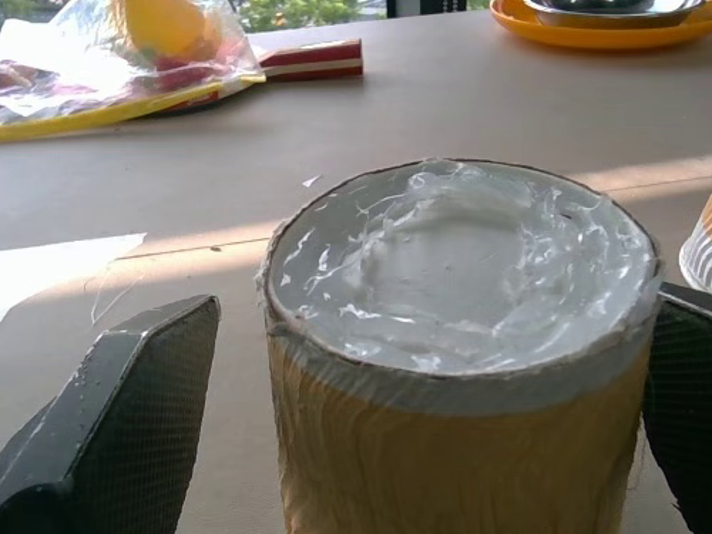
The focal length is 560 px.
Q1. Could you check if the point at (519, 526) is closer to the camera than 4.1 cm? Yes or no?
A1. No

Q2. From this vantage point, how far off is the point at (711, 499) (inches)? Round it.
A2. 3 in

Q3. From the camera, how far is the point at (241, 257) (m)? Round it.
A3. 0.25 m

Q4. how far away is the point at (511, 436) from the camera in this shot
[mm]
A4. 63 mm

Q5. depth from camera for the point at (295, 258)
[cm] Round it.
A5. 8 cm

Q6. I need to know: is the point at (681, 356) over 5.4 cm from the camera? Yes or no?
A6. Yes

